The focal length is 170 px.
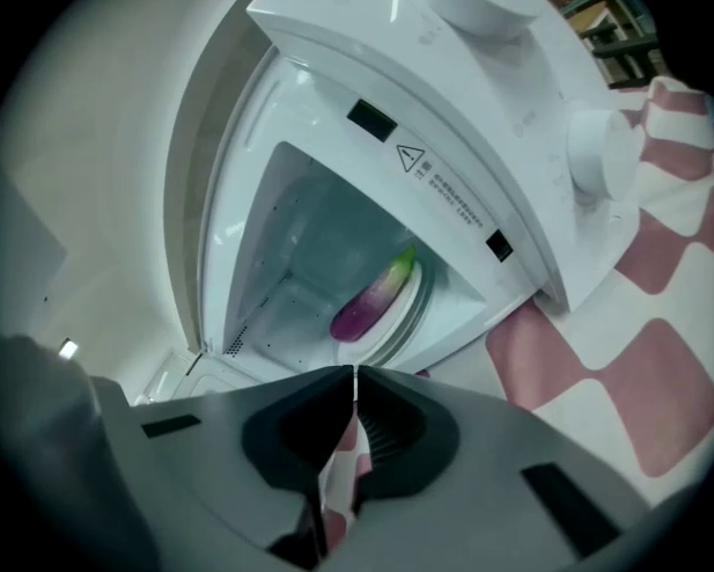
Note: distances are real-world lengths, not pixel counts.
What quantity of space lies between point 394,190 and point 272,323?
1.065ft

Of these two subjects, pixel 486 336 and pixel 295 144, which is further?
pixel 486 336

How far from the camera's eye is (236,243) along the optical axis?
11.0 centimetres

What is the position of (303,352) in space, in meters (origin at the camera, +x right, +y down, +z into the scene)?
(-0.102, 0.128, 0.317)

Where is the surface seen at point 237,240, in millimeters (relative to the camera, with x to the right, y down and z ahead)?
(-84, -32, 108)

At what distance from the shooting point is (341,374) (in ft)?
0.30

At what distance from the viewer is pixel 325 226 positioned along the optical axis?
353 mm

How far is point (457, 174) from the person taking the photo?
0.07 meters

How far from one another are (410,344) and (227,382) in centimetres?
25.3

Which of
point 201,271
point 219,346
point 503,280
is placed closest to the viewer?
point 503,280

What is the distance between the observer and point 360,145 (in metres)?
0.07

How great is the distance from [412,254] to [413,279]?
1.35 inches

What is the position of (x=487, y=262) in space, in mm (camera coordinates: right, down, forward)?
(87, -15, 99)

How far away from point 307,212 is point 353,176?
0.26 metres

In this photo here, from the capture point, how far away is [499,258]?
9.6cm

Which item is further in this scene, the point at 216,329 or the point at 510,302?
the point at 216,329

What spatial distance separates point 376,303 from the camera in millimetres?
218

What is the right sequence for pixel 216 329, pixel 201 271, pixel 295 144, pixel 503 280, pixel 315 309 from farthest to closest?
pixel 315 309 > pixel 216 329 > pixel 201 271 > pixel 503 280 > pixel 295 144

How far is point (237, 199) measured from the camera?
91mm

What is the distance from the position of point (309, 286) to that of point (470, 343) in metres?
0.37

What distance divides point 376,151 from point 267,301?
34.6cm

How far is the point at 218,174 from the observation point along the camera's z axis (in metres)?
0.08

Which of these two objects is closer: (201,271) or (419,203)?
(419,203)
